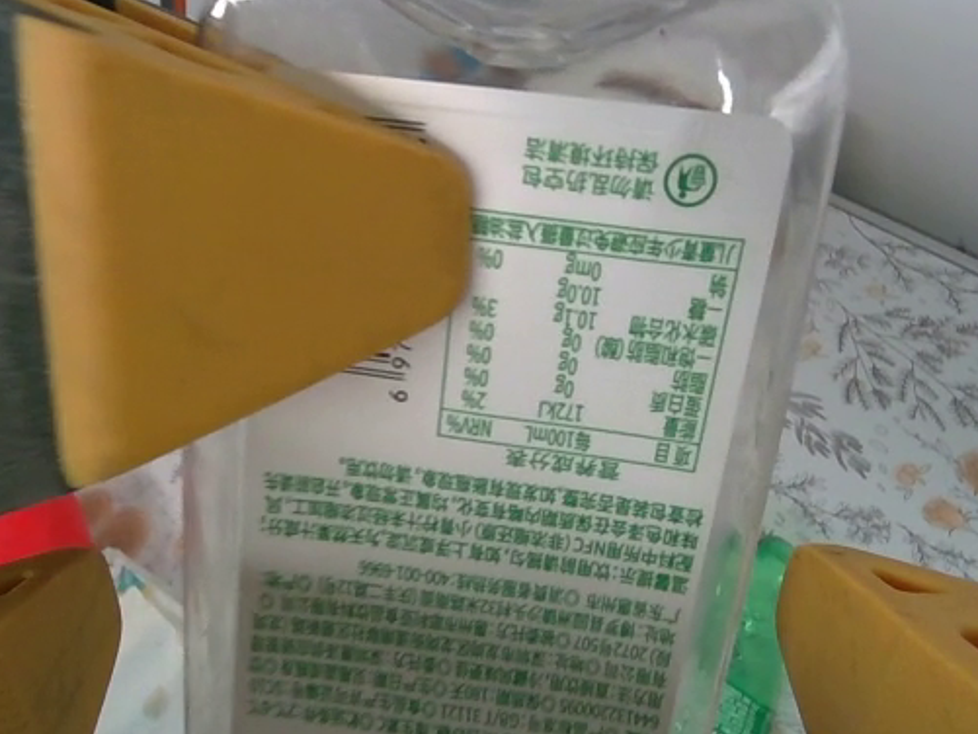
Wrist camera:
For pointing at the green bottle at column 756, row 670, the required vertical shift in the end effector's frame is down.
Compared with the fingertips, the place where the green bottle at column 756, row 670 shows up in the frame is lower.
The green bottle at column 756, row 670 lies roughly 31.0 cm from the fingertips.
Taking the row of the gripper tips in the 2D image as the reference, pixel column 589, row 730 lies below it.
